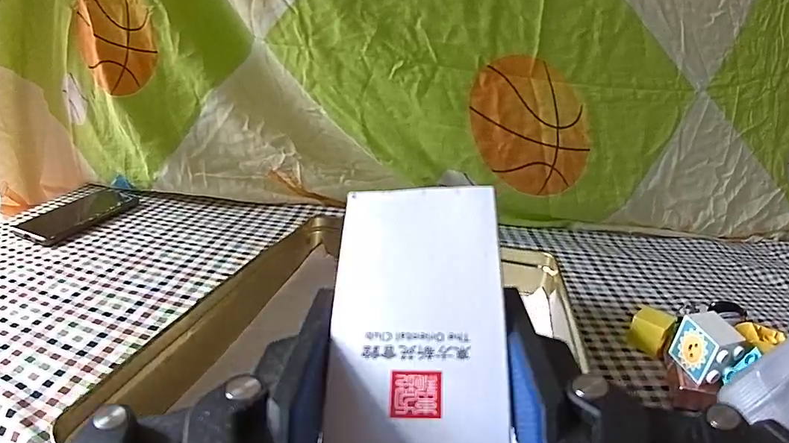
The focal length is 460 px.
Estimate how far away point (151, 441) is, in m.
0.065
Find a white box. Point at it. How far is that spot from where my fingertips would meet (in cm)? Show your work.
Where the fingertips would meet: pixel (415, 304), depth ≈ 13.1 cm
White box: pixel (419, 344), depth ≈ 9.6 cm
Ahead = object depth - fingertip depth = 9.6 - 13.1 = -3.5 cm
Right of the fingertips ≈ 0.1 cm
Down from the fingertips ≈ 0.0 cm
Total distance = √(ahead² + right² + down²) = √((-3.5)² + 0.1² + 0.0²) = 3.5 cm
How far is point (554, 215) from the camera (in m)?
0.546
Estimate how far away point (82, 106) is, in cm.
46.0
